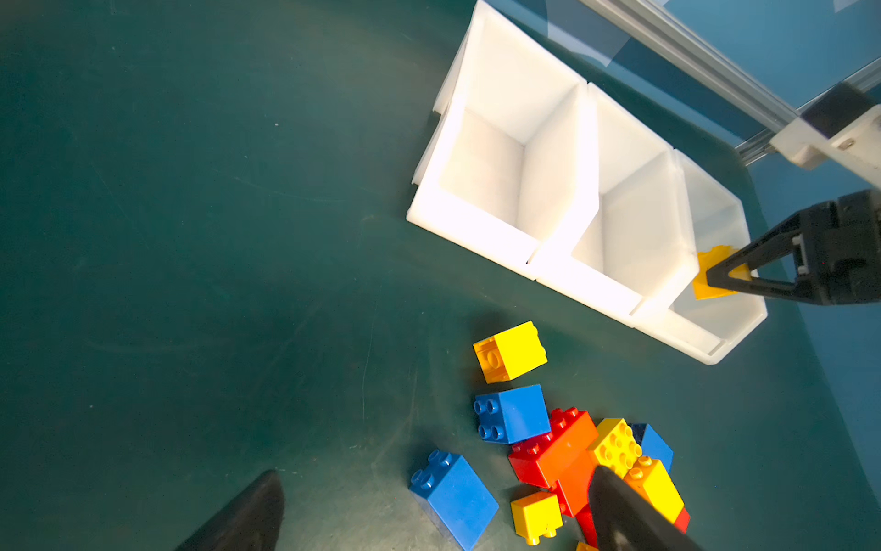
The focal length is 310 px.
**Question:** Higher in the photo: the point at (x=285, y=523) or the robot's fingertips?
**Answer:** the robot's fingertips

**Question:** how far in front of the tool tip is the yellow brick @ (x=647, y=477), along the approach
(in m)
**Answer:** 0.090 m

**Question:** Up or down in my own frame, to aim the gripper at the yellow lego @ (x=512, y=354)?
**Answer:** down

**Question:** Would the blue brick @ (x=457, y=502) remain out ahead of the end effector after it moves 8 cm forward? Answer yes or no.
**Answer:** no

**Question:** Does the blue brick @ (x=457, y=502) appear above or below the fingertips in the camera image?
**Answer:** below

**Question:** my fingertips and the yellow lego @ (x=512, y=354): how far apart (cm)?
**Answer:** 13.9 cm

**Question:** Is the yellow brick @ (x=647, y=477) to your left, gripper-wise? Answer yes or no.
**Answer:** no

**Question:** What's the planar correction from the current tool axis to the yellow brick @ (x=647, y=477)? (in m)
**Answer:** 0.166 m right / 0.146 m down

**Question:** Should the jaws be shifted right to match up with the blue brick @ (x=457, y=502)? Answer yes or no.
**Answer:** yes

